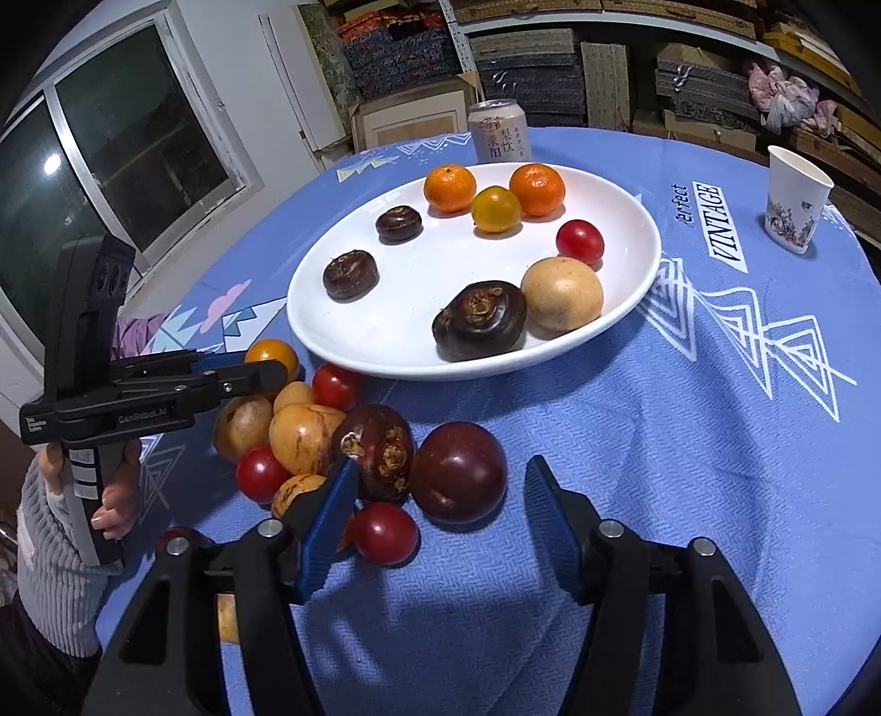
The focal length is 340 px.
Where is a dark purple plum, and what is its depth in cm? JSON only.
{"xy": [458, 470], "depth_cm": 11.7}
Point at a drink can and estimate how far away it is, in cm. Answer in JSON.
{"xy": [498, 131], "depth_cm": 29.0}
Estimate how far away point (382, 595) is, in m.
0.12
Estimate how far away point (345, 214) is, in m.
0.38
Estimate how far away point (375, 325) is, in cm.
21.4
